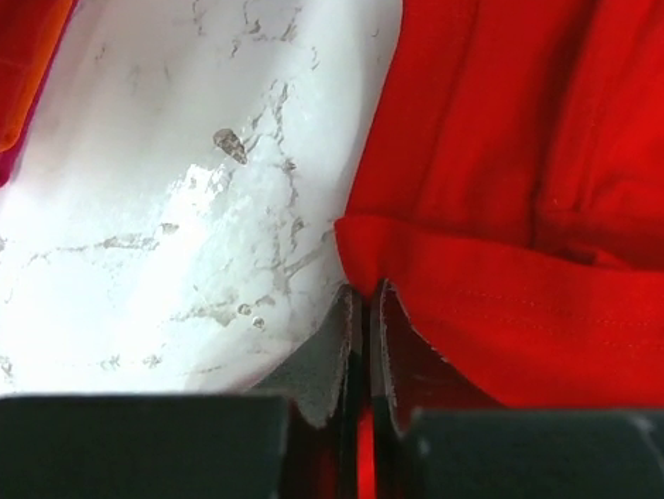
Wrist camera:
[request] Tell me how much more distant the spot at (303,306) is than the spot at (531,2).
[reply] 2.4 cm
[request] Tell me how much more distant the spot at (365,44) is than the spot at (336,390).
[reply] 6.2 cm
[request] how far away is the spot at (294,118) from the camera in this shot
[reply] 14.7 cm
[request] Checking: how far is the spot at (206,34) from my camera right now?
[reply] 14.2 cm
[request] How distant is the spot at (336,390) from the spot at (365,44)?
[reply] 9.7 cm
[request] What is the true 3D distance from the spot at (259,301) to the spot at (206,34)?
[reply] 7.2 cm
